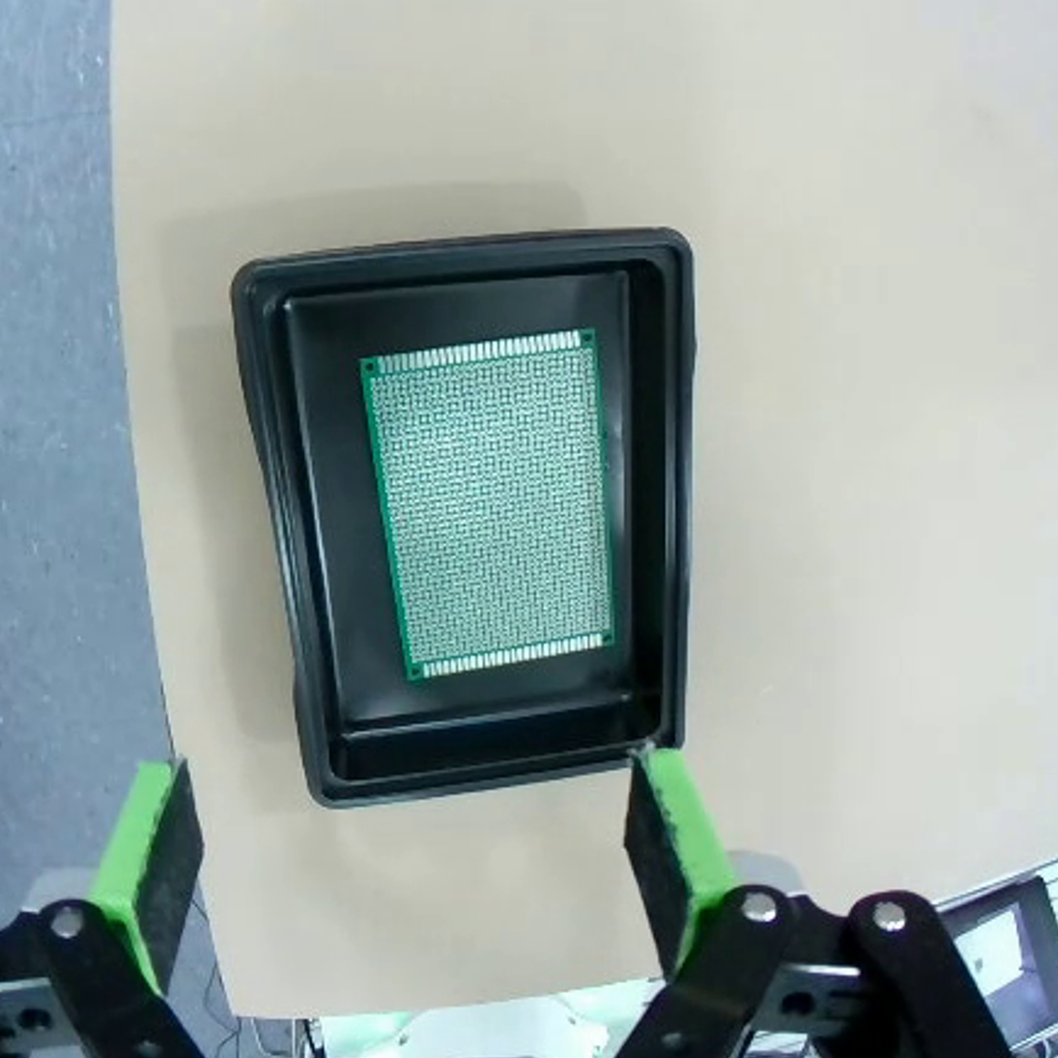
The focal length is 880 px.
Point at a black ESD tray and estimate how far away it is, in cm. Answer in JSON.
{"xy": [381, 737], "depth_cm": 31.9}
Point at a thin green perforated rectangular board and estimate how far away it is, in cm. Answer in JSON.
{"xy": [486, 427], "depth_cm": 29.1}
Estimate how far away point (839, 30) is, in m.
0.262
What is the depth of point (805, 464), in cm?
31.3
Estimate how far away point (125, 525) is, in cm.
118.7
